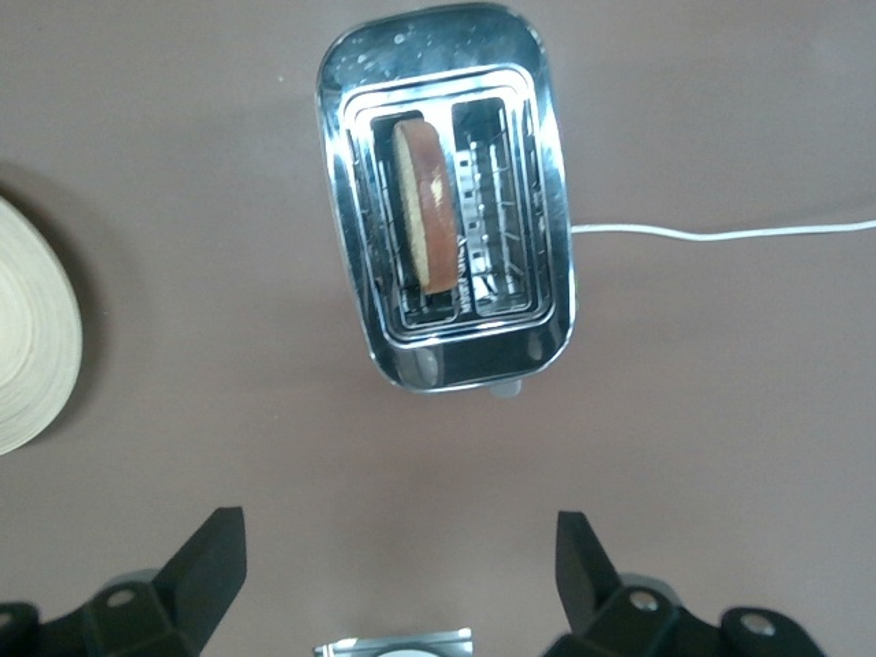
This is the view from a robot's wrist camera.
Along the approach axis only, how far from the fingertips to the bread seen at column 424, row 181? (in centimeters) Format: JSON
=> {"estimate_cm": 14.3}
